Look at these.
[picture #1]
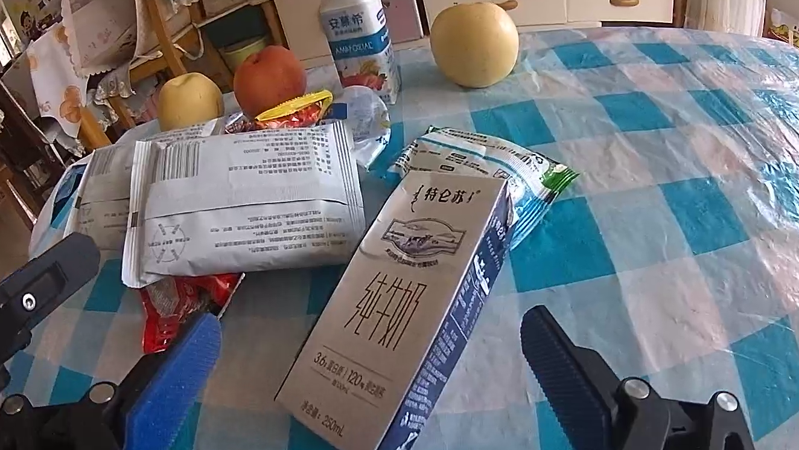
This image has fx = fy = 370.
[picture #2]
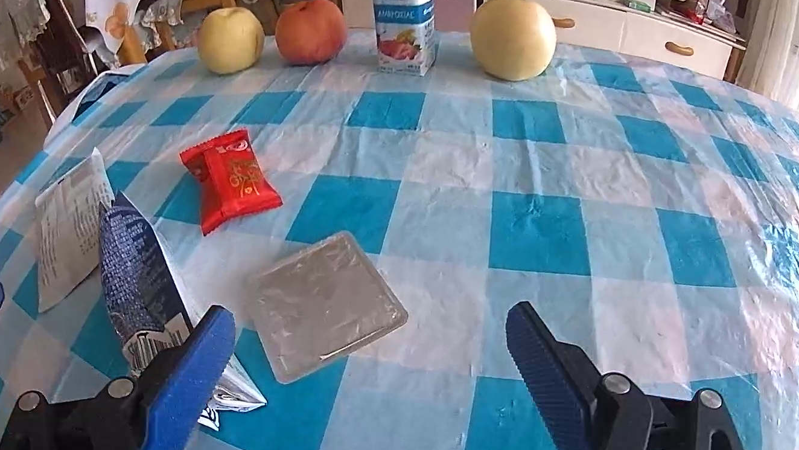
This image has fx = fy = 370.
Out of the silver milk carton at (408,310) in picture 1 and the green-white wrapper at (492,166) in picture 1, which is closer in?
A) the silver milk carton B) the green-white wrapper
A)
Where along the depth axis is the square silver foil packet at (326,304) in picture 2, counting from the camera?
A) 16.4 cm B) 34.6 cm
A)
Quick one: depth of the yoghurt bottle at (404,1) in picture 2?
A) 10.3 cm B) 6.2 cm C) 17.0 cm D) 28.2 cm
D)
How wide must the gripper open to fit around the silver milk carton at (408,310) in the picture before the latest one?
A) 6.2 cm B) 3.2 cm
A)
